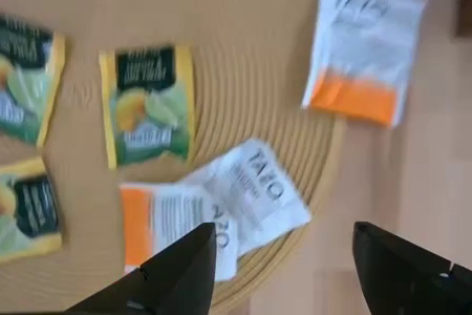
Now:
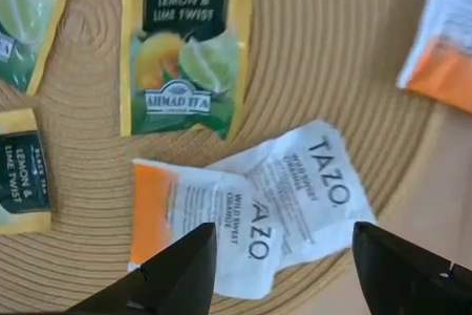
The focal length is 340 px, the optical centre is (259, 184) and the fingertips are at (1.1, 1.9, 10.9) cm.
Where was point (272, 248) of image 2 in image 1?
[231, 237]
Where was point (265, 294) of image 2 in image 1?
[233, 276]
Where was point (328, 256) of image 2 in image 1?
[277, 240]
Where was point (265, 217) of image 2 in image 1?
[222, 214]
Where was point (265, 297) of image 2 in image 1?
[233, 279]
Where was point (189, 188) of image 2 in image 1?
[163, 200]
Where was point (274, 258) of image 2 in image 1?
[233, 245]
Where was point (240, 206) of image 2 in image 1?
[203, 208]
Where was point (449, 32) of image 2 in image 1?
[333, 63]
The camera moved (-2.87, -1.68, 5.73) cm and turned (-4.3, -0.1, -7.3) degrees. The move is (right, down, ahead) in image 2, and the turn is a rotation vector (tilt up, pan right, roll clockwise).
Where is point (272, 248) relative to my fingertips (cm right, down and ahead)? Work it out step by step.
Match in image 1: (231, 237)
Lens distortion: small
Corrected for the turn = (231, 237) rotated by (4.3, 0.1, 7.3) degrees = (227, 207)
Disparity in x = 227 - 272 = -45 px
Pixels from centre = 227 - 259 = -32 px
Depth = (focal length * move right - pixels from centre * move ahead) / disparity = (340 * (-2.87) - (-32) * 5.73) / (-45) = (-975.8 - (-183.36)) / (-45) = -792.44 / (-45) = 17.6 cm
Right of the camera = (x - centre x) * depth / focal length = (272 - 259) * 17.6 / 340 = 0.7 cm
Down from the camera = (y - centre y) * depth / focal length = (248 - 184) * 17.6 / 340 = 3.3 cm
From the fingertips = (right, down, depth) - fingertips = (0.7, 3.3, 17.6) - (1.1, 1.9, 10.9) = (-0.4, 1.4, 6.7) cm
Would the fingertips close on that exact spot? no
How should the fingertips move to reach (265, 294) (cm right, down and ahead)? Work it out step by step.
Match in image 1: (233, 276)
Lens distortion: small
Corrected for the turn = (233, 276) rotated by (4.3, 0.1, 7.3) degrees = (224, 245)
Disparity in y = 245 - 294 = -49 px
Pixels from centre = 245 - 184 = 61 px
Depth = (focal length * move down - pixels from centre * move ahead) / disparity = (340 * (-1.68) - 61 * 5.73) / (-49) = (-571.2 - 349.53) / (-49) = -920.73 / (-49) = 18.8 cm
Right of the camera = (x - centre x) * depth / focal length = (265 - 259) * 18.8 / 340 = 0.3 cm
Down from the camera = (y - centre y) * depth / focal length = (294 - 184) * 18.8 / 340 = 6.1 cm
From the fingertips = (right, down, depth) - fingertips = (0.3, 6.1, 18.8) - (1.1, 1.9, 10.9) = (-0.8, 4.2, 7.9) cm
Would the fingertips close on that exact spot? no
